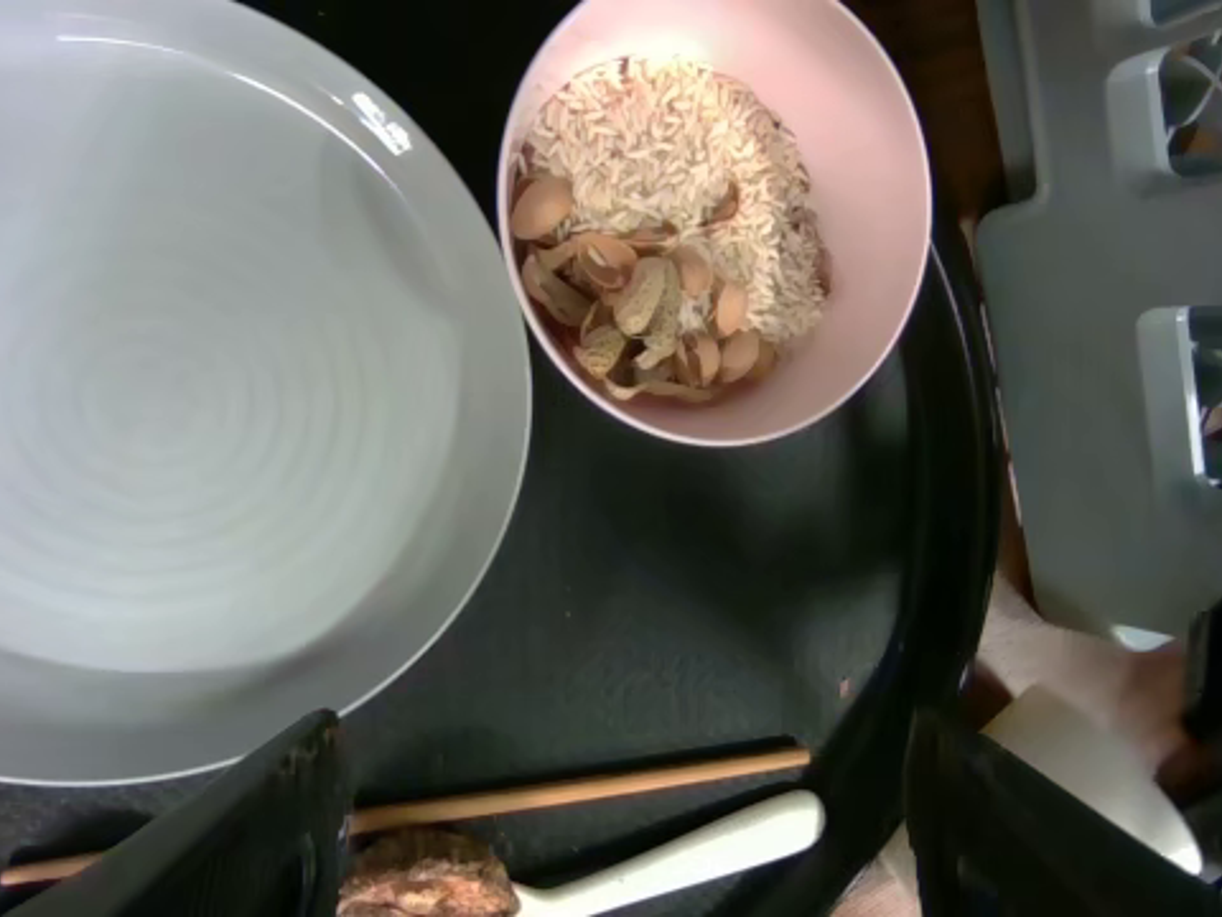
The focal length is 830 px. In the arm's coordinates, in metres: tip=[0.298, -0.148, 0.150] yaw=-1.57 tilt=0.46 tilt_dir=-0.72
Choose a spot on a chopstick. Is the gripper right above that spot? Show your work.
Chopstick: at (579, 790)
Where the gripper would land: (467, 522)
Offset right in the picture ≈ 0.036 m
Offset up in the picture ≈ -0.093 m
Picture right, in the arm's axes = (cos(yaw), sin(yaw)) = (cos(-1.57), sin(-1.57)) = (0.001, -1.000)
Picture up, in the arm's axes = (-sin(yaw), cos(yaw)) = (1.000, 0.001)
Move = offset right × picture right + offset up × picture up = 0.036 × (0.001, -1.000) + (-0.093) × (1.000, 0.001) = (-0.093, -0.036) m
New position = tip + move = (0.298, -0.148) + (-0.093, -0.036) = (0.205, -0.184) m
Length of the move = √((-0.093)² + (-0.036)²) = 0.100 m
Lined up (within 0.02 m)? 0.100 ≥ 0.02, so no
